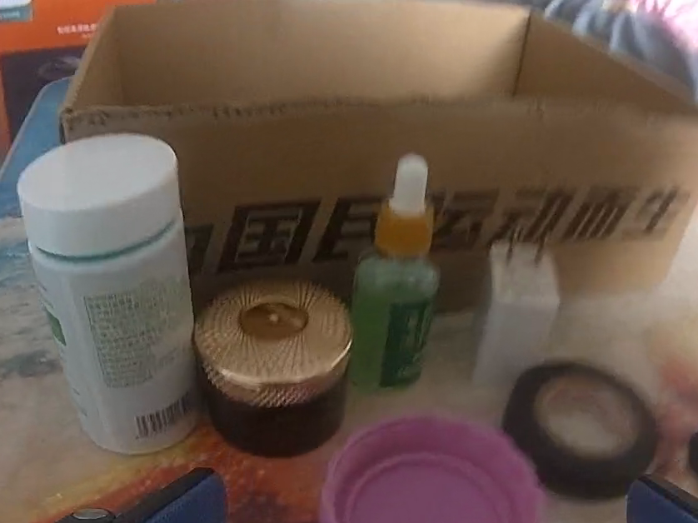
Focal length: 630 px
- To put the white bottle @ (109, 291) at the open cardboard box @ (392, 116), which way in the frame must it move? Answer with up or down.
= up
- Moving the white charger toward the gold-lidded jar: is that a move to the left or to the right in this view?
= left
- Horizontal direction for moving the open cardboard box @ (392, 116) to the white charger? (left/right)
= right
- To get to the gold-lidded jar in this view, which way must the black tape roll slide, left or right?
= left
